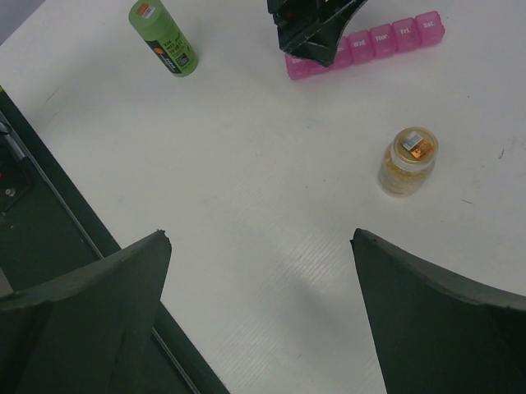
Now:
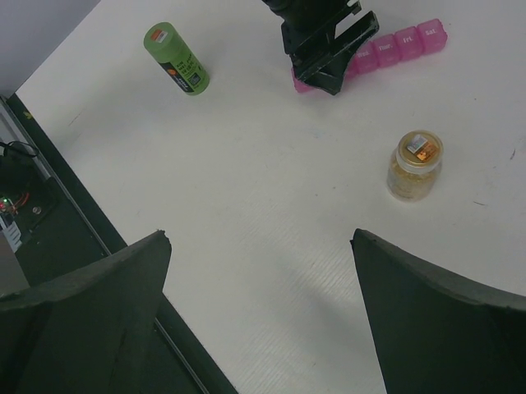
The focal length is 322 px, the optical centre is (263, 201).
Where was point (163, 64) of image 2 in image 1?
[149, 42]
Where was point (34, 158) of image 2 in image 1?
[7, 135]
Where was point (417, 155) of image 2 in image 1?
[412, 152]
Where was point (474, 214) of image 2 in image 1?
[461, 212]
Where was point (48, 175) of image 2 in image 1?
[23, 155]
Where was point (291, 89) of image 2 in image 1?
[284, 75]
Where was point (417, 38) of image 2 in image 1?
[414, 30]
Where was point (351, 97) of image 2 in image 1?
[345, 87]
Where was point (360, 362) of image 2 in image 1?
[344, 354]
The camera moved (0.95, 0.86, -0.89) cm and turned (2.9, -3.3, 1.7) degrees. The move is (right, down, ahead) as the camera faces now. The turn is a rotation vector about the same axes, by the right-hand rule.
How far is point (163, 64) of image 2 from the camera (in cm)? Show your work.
Same point in image 1: (149, 42)
Lens distortion: small
With the camera's turn undone = (149, 42) rotated by (-2.9, 3.3, -1.7) degrees = (168, 68)
Disparity in x = 168 - 163 = 5 px, too small to triangulate
Depth ≈ 45.8 cm
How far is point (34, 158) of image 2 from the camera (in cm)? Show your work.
Same point in image 1: (7, 135)
Lens distortion: small
With the camera's turn undone = (7, 135) rotated by (-2.9, 3.3, -1.7) degrees = (36, 161)
Disparity in y = 161 - 158 = 3 px, too small to triangulate
Depth ≈ 59.0 cm
